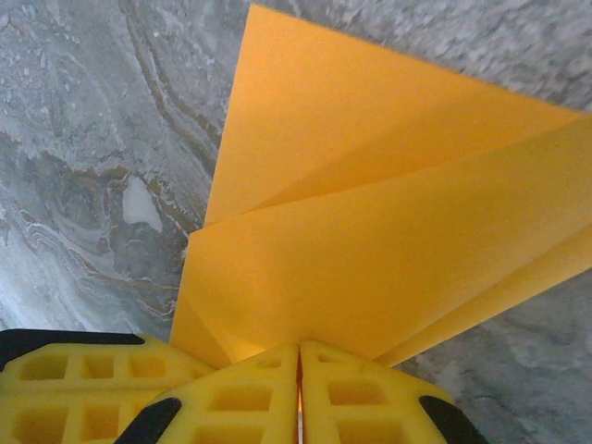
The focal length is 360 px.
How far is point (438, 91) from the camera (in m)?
0.061
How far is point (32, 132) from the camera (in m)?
0.154
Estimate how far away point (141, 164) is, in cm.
11.6
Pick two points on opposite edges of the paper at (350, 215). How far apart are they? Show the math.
Real size ≈ 7.9 cm
Endpoints: (215, 180), (572, 274)
Apparent size = √((572 − 215)² + (274 − 180)²) = 369 px
